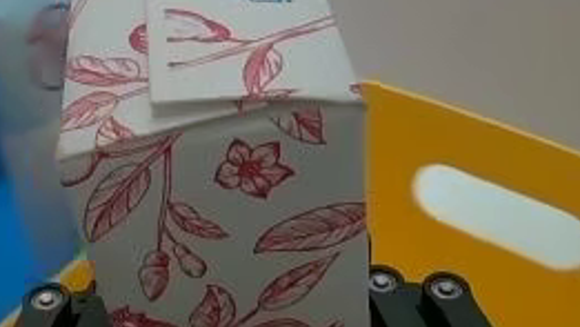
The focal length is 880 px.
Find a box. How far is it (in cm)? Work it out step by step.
Position in the image: (214, 112)
Edge pixels: (60, 146), (362, 136)
Span in the image = √((362 - 60)² + (146 - 136)²) = 302 px
Physical span ≈ 3.6 cm
Depth = focal length × physical span / span in the image = 880 × 3.6 / 302 = 10.5 cm
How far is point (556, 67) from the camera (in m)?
0.458
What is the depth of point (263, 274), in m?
0.117
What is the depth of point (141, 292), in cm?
11.8
